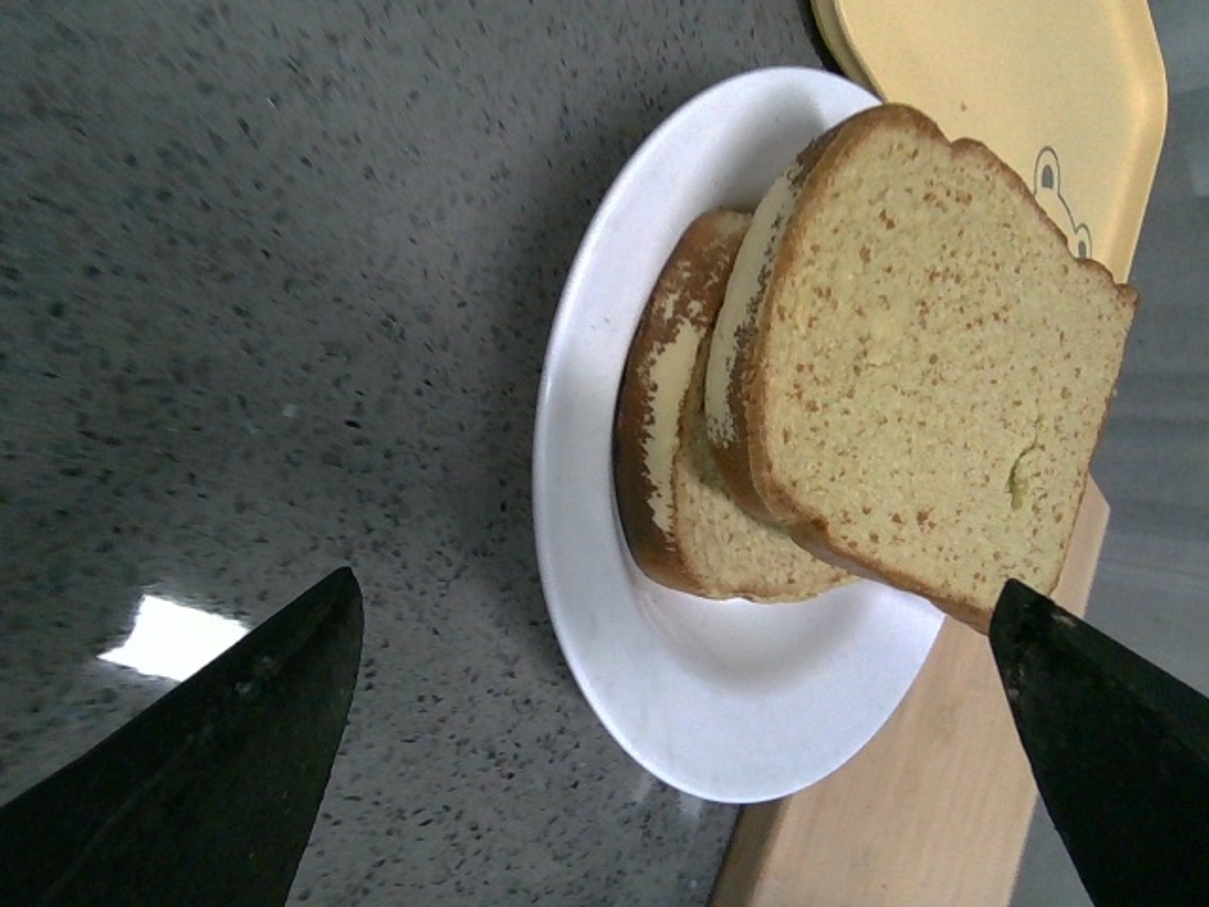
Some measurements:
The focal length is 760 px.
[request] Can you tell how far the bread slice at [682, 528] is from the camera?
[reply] Around 18.2 cm
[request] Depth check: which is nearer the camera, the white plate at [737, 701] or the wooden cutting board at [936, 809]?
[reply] The white plate
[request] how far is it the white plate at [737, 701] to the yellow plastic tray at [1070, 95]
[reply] Around 37.5 cm
